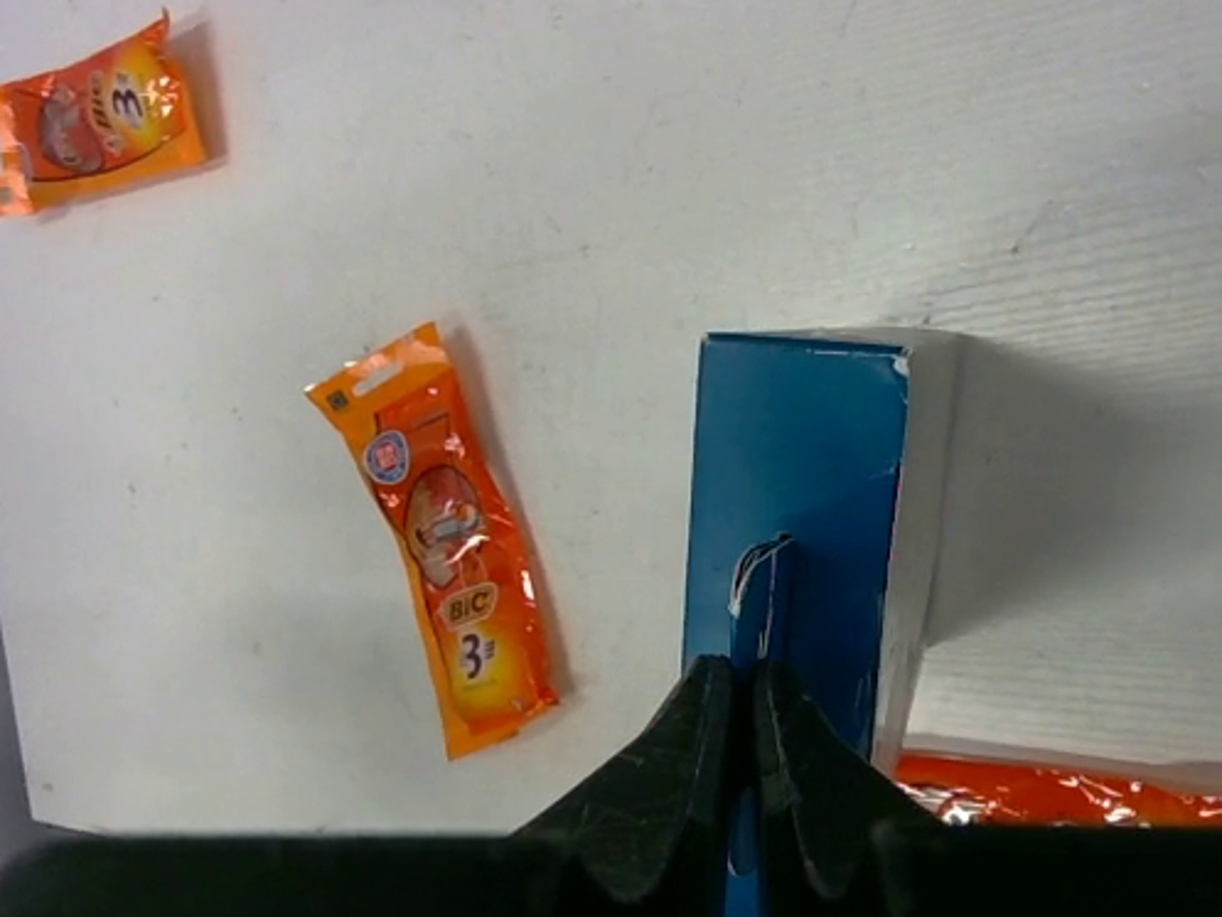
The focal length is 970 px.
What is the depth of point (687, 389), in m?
0.38
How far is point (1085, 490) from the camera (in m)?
0.31
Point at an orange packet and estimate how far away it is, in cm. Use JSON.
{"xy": [397, 406], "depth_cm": 42.8}
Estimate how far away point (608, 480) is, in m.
0.40
